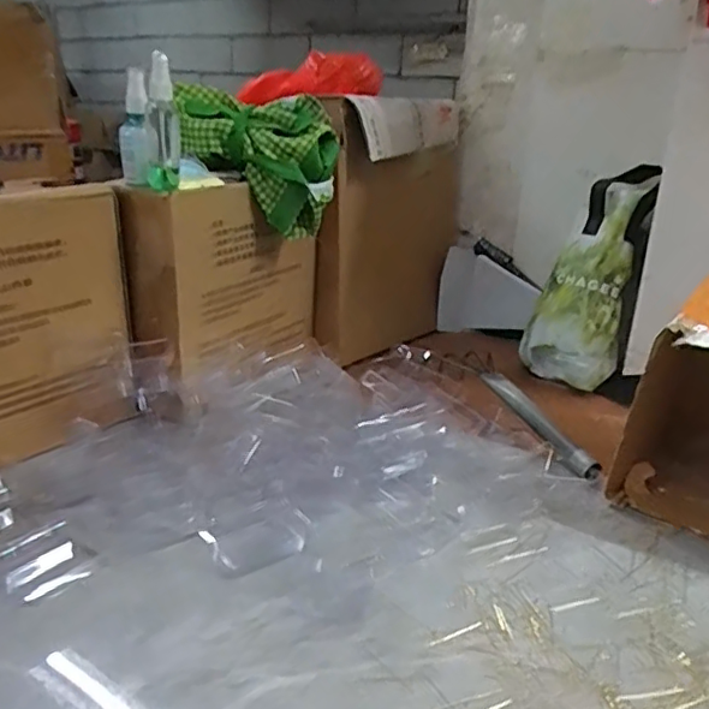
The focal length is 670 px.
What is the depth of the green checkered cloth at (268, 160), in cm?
82.2
